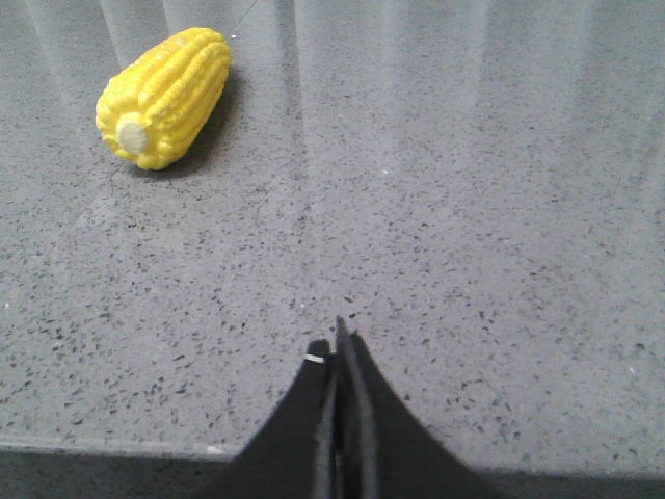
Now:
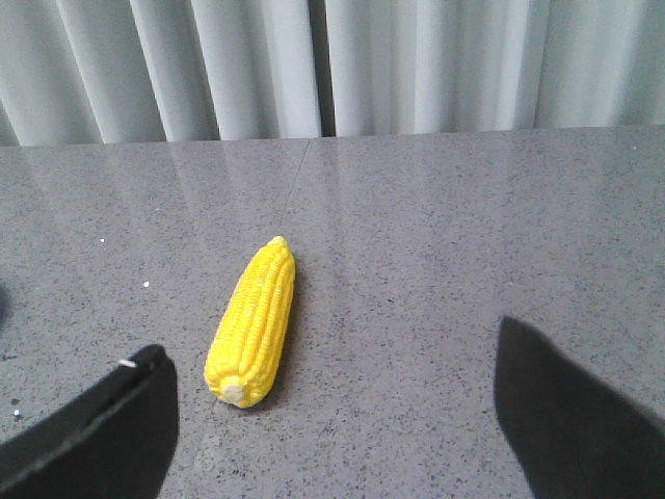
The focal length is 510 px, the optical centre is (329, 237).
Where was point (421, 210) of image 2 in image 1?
[387, 35]
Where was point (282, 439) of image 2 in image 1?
[198, 198]
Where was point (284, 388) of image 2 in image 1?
[207, 160]
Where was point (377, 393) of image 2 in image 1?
[325, 162]
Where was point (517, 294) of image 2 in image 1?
[498, 88]
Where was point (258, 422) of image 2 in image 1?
[169, 186]
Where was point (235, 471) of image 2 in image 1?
[131, 225]
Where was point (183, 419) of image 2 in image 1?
[71, 185]
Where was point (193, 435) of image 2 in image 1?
[82, 197]
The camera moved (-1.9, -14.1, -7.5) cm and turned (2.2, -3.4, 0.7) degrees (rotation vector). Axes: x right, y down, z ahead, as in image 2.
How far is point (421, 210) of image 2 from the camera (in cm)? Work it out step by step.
Match in image 1: (387, 35)
Lens distortion: small
With the camera's turn undone = (387, 35) rotated by (-2.2, 3.4, -0.7) degrees = (414, 55)
Shift in y = 55 − 210 = -155 px
Pixels from centre = 55 − 237 = -182 px
Depth = (focal length × move down − pixels from centre × move ahead) / shift = (510 × (-14.1) − (-182) × (-7.5)) / (-155) = (-7191 − 1365) / (-155) = -8556 / (-155) = 55.2 cm
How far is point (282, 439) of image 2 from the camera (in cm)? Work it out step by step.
Match in image 1: (198, 198)
Lens distortion: small
With the camera's turn undone = (198, 198) rotated by (-2.2, 3.4, -0.7) degrees = (230, 219)
Shift in y = 219 − 439 = -220 px
Pixels from centre = 219 − 237 = -18 px
Depth = (focal length × move down − pixels from centre × move ahead) / shift = (510 × (-14.1) − (-18) × (-7.5)) / (-220) = (-7191 − 135) / (-220) = -7326 / (-220) = 33.3 cm
